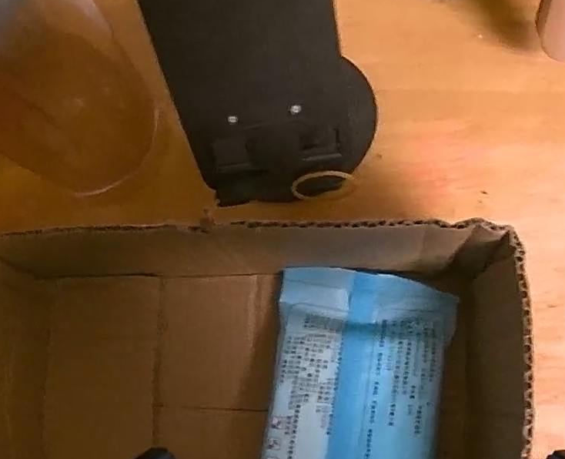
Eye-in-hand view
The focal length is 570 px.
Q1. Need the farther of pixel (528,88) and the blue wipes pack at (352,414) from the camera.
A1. Pixel (528,88).

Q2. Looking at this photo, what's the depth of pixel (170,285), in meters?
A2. 0.271 m.

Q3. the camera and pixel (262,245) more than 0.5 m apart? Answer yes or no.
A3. No.

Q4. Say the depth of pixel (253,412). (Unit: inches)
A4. 9.8 in.

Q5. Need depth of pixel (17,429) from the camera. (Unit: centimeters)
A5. 24.5 cm.

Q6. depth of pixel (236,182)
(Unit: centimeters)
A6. 23.7 cm.

